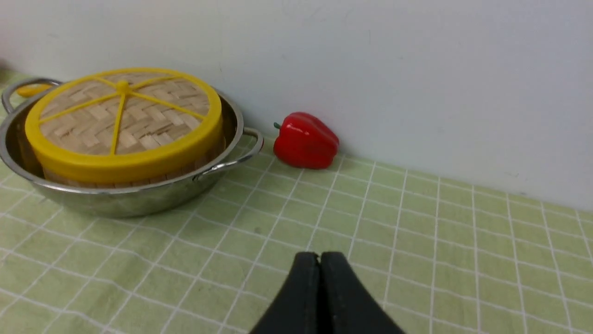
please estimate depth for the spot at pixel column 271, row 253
It's roughly 47.1 cm from the lens.
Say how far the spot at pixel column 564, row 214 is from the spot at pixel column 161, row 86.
They're about 56.6 cm apart.
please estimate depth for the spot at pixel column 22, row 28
Around 67.1 cm.
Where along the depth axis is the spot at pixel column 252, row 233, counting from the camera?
Roughly 49.2 cm.
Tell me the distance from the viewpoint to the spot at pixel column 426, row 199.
Around 57.7 cm.
